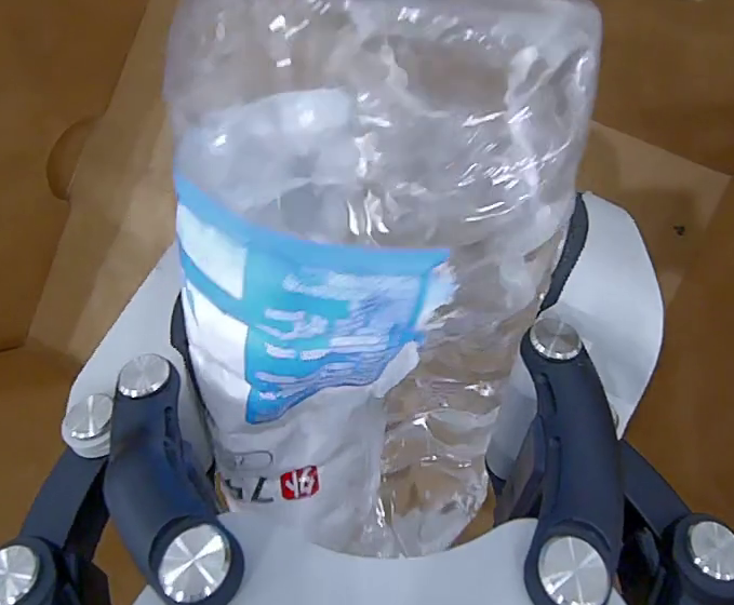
1. If I'm looking through this camera, how far away is the spot at 642,203?
A. 60 millimetres
B. 210 millimetres
C. 112 millimetres
D. 32 millimetres
B
2. Calculate the distance from the spot at 642,203 to the spot at 476,576.
A. 344 millimetres
B. 192 millimetres
C. 107 millimetres
D. 60 millimetres
B
3. What's the camera depth reading for the spot at 217,172?
A. 312 millimetres
B. 69 millimetres
C. 32 millimetres
D. 146 millimetres
B
4. Compare the depth of the spot at 722,306 and the spot at 120,5; which is closer to the camera?
A. the spot at 120,5
B. the spot at 722,306
B
5. depth of the spot at 127,277
A. 148 millimetres
B. 514 millimetres
C. 276 millimetres
C
6. The spot at 722,306 is how far from the spot at 207,566?
A. 295 millimetres
B. 193 millimetres
B
7. How far back from the lens is the spot at 476,576?
A. 64 millimetres
B. 138 millimetres
C. 295 millimetres
A
8. What distance is the spot at 207,566 from the camera at?
A. 63 millimetres
B. 35 millimetres
A
